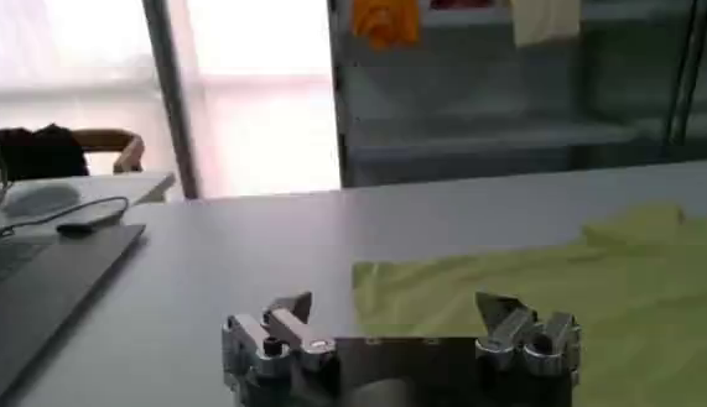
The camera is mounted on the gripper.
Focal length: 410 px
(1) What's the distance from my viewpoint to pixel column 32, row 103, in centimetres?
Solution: 172.5
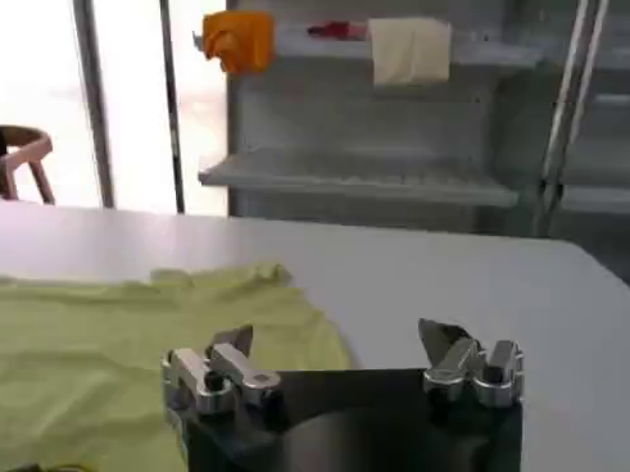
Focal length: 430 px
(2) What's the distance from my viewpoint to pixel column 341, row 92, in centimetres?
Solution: 145.3
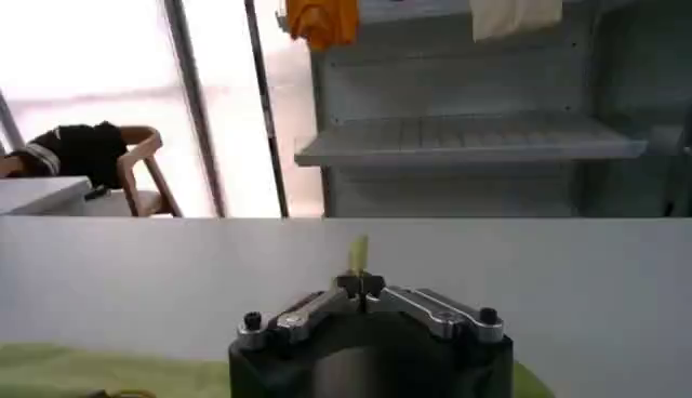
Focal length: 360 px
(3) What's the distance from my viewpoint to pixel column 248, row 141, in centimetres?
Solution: 171.1
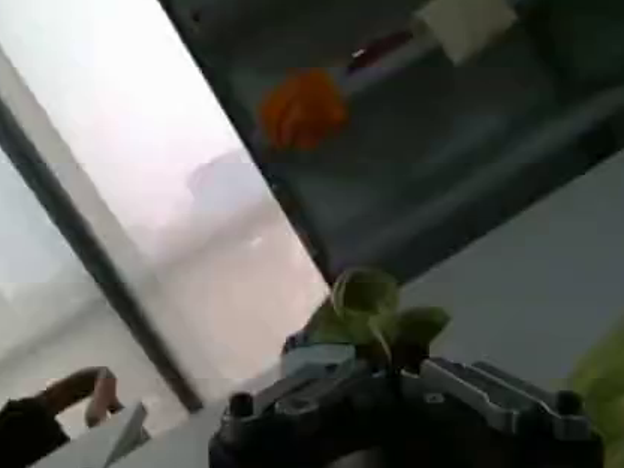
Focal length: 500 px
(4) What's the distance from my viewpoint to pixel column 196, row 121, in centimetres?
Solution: 165.5
